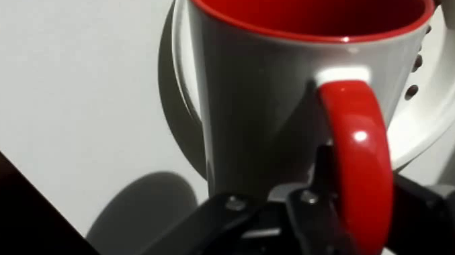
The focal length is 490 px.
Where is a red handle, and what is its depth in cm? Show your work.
Position in the image: (365, 187)
Opposite edges: (338, 174), (391, 166)
Span in the image = sqrt((391 - 338)^2 + (174 - 166)^2) = 54 px
Actual span: about 1.4 cm
Distance from the camera = focal length * actual span / span in the image = 490 * 1.4 / 54 = 12.7 cm
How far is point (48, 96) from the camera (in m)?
0.32
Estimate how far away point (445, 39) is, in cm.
37.0
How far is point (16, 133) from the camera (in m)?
0.33
